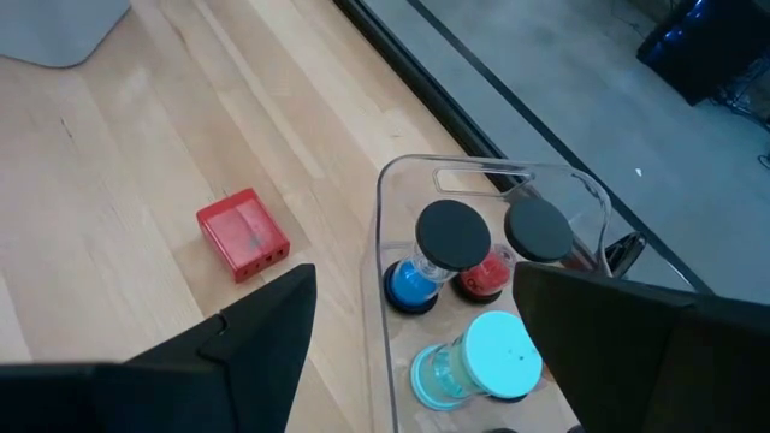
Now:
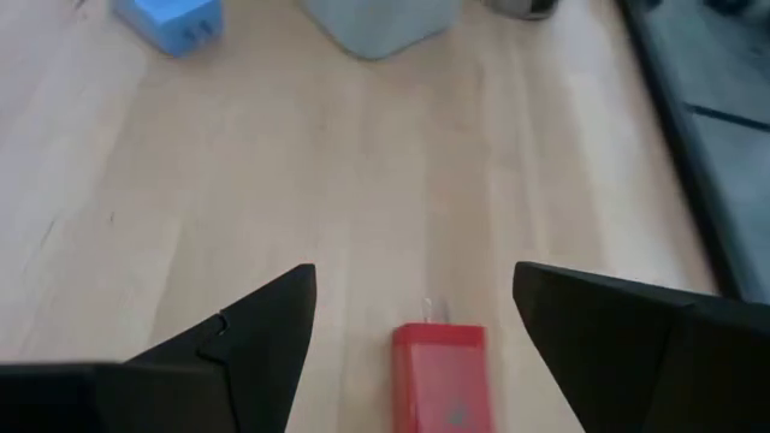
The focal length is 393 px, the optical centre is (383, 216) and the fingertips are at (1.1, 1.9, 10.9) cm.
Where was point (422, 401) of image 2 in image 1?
[227, 244]
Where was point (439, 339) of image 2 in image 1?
[222, 208]
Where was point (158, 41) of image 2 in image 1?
out of view
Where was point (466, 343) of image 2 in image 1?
[242, 201]
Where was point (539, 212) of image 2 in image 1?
[270, 104]
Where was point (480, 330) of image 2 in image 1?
[250, 190]
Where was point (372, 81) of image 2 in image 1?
[91, 79]
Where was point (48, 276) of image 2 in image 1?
out of view
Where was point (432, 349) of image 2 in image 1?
[220, 215]
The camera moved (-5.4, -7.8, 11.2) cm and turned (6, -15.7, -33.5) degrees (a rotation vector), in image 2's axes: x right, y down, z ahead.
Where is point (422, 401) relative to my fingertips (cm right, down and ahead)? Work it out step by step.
Same point in image 1: (227, 244)
Lens distortion: small
Without the rotation = (227, 244) rotated by (-6, 15.7, 33.5) degrees = (335, 225)
Shift in y = 225 - 401 = -176 px
Pixels from centre = 225 - 216 = 9 px
Depth = (focal length · move down - pixels from centre · move ahead) / shift = (393 · (-7.8) - 9 · 11.2) / (-176) = (-3065.4 - 100.8) / (-176) = -3166.2 / (-176) = 18.0 cm
Right of the camera = (x - centre x) · depth / focal length = (422 - 383) · 18.0 / 393 = 1.8 cm
Down from the camera = (y - centre y) · depth / focal length = (401 - 216) · 18.0 / 393 = 8.5 cm
Offset = (right, down, depth) - fingertips = (1.8, 8.5, 18.0) - (1.1, 1.9, 10.9) = (0.7, 6.6, 7.1) cm
Is that point where the fingertips would close? no
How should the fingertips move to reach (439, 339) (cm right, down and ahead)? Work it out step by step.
Same point in image 1: (222, 208)
Lens distortion: small
Without the rotation = (222, 208) rotated by (-6, 15.7, 33.5) degrees = (350, 194)
Shift in y = 194 - 339 = -145 px
Pixels from centre = 194 - 216 = -22 px
Depth = (focal length · move down - pixels from centre · move ahead) / shift = (393 · (-7.8) - (-22) · 11.2) / (-145) = (-3065.4 - (-246.4)) / (-145) = -2819 / (-145) = 19.4 cm
Right of the camera = (x - centre x) · depth / focal length = (439 - 383) · 19.4 / 393 = 2.8 cm
Down from the camera = (y - centre y) · depth / focal length = (339 - 216) · 19.4 / 393 = 6.1 cm
Offset = (right, down, depth) - fingertips = (2.8, 6.1, 19.4) - (1.1, 1.9, 10.9) = (1.7, 4.2, 8.5) cm
Is that point where the fingertips would close? no
